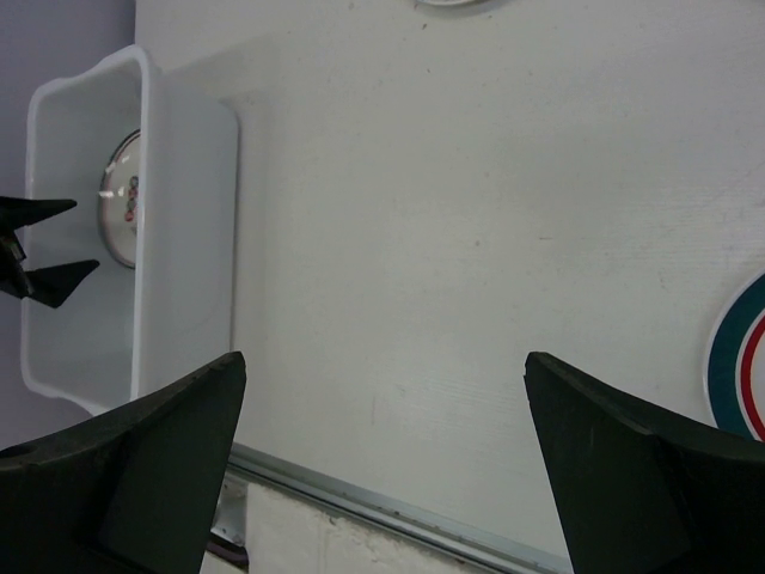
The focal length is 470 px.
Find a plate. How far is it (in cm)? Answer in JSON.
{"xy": [117, 202], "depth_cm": 73.1}
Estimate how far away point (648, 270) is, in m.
0.358
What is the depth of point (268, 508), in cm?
57.9
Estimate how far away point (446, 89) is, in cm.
45.4
